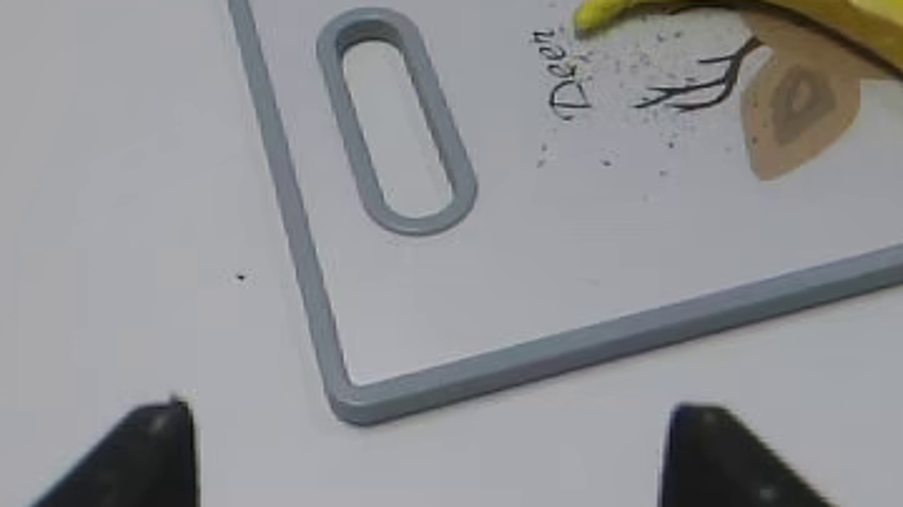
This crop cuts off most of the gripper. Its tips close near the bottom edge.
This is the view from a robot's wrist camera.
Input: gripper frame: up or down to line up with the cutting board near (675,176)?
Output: down
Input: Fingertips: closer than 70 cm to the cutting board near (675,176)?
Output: yes
